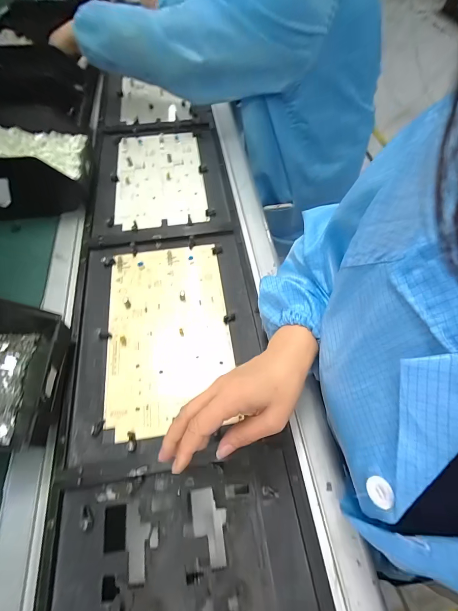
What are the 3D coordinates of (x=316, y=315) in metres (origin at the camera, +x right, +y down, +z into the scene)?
(0.089, 0.011, 0.289)

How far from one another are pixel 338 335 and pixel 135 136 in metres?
0.637

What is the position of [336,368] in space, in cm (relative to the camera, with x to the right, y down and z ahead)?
(9.1, 5.3, 24.3)

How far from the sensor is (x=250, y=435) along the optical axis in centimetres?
26.0

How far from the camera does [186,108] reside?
2.273 ft

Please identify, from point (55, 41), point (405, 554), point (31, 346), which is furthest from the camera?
point (55, 41)

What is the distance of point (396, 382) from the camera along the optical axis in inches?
7.94

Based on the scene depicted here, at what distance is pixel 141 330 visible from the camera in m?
0.414

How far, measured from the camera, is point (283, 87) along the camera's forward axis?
59.4cm

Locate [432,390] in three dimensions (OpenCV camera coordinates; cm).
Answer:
(12.4, 5.2, 17.3)

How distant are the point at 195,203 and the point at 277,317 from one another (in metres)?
0.318

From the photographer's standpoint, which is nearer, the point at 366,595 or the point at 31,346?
the point at 366,595

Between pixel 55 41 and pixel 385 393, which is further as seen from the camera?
pixel 55 41

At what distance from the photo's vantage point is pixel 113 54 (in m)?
0.563

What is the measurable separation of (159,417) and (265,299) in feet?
0.651

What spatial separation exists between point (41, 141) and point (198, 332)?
0.444m

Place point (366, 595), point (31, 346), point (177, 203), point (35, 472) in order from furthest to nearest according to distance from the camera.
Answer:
1. point (177, 203)
2. point (31, 346)
3. point (35, 472)
4. point (366, 595)

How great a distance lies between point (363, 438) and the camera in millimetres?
219

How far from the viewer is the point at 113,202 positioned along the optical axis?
1.773 feet

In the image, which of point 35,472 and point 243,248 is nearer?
point 35,472

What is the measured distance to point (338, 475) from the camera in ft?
1.035

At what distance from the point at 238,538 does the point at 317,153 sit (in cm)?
78.1

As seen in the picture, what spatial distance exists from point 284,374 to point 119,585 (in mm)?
263
